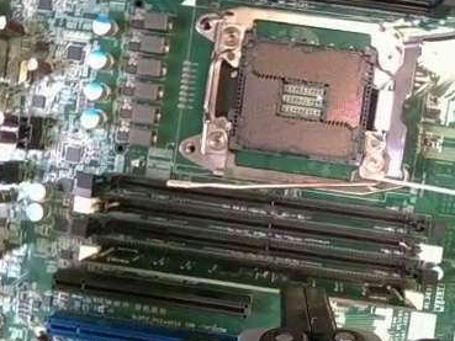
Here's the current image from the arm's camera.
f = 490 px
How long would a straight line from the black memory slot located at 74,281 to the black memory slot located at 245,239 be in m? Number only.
0.079
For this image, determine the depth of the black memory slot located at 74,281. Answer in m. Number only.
0.216
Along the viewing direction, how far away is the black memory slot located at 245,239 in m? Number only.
0.219
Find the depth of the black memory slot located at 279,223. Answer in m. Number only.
0.217
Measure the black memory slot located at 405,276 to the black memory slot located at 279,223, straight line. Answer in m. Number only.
0.059
